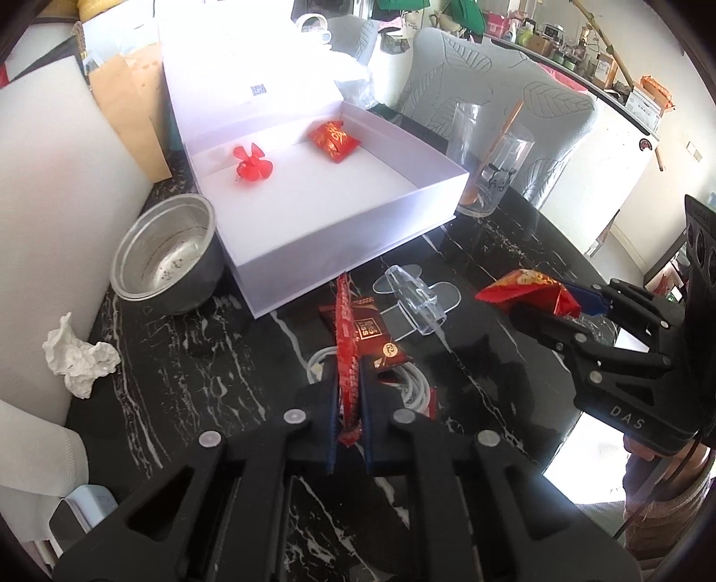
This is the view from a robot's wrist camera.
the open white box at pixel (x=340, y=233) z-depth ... 7.2 in
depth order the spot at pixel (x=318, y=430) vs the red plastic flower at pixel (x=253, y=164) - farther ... the red plastic flower at pixel (x=253, y=164)
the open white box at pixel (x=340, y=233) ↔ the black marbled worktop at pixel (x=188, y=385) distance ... 6.0 in
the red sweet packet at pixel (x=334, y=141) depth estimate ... 12.0 in
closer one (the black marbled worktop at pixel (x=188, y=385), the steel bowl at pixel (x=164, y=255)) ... the black marbled worktop
